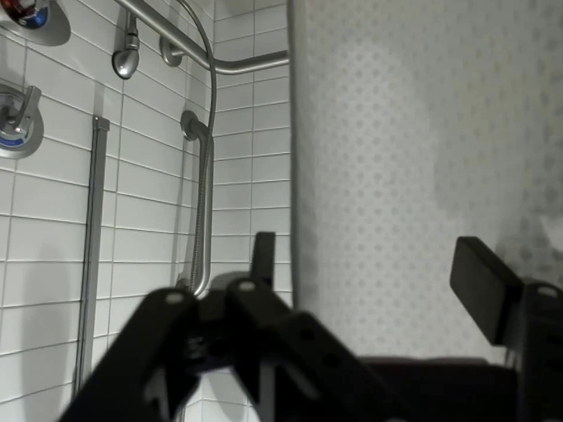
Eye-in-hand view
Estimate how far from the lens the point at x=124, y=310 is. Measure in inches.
36.2 in
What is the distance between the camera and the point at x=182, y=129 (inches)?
45.0 in
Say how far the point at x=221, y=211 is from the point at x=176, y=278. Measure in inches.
8.6 in
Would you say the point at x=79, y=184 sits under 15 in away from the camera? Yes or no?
no
